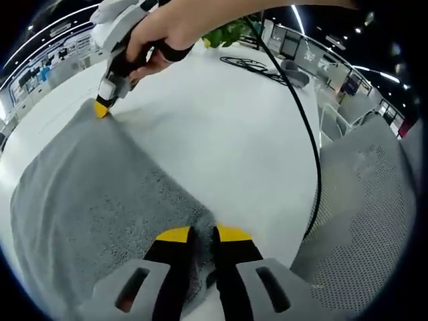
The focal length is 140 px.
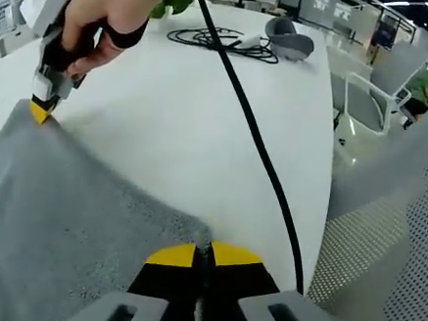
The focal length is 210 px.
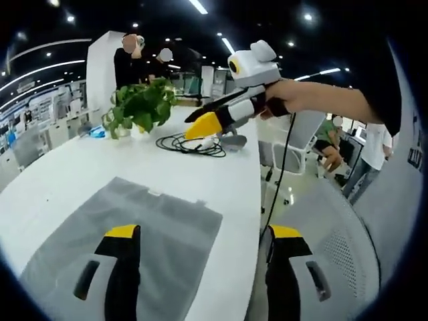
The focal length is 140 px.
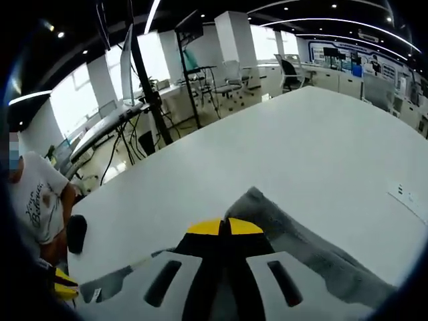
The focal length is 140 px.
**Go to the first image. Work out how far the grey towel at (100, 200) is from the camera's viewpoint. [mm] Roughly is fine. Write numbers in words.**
One hundred fourteen millimetres.

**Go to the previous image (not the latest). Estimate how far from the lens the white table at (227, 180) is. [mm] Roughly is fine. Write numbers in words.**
Four hundred twenty millimetres.

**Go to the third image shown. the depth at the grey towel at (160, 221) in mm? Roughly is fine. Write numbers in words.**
Two hundred seventy millimetres.

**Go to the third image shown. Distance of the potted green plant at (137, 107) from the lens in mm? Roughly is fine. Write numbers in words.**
Five hundred fifteen millimetres.

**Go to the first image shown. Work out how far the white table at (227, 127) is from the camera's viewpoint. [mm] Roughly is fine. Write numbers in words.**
Two hundred thirteen millimetres.

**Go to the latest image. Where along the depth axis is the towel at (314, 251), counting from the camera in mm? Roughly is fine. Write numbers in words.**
Ninety-six millimetres.

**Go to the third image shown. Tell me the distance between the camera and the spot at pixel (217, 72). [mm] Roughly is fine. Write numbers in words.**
Five thousand four hundred two millimetres.

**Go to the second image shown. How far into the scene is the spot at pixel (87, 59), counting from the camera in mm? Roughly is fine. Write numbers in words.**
One hundred fifty-one millimetres.

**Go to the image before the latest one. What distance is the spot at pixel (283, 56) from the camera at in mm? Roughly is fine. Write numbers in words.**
Three thousand two hundred sixty-three millimetres.

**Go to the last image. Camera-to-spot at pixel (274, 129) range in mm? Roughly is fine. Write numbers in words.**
Three hundred ten millimetres.

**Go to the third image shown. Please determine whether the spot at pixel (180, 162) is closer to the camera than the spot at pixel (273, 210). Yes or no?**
Yes.

